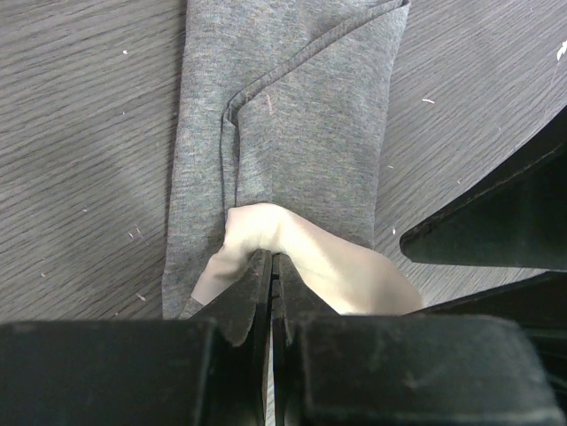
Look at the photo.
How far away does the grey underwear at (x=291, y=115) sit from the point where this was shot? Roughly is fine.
Around 155 millimetres.

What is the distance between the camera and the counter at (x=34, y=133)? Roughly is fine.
Around 117 millimetres.

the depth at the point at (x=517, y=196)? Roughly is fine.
Around 125 millimetres.

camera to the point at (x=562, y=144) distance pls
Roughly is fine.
Around 110 millimetres.

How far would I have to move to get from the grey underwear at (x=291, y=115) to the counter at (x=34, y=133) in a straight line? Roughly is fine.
Around 91 millimetres.

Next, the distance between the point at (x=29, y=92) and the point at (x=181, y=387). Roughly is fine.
Around 122 millimetres.

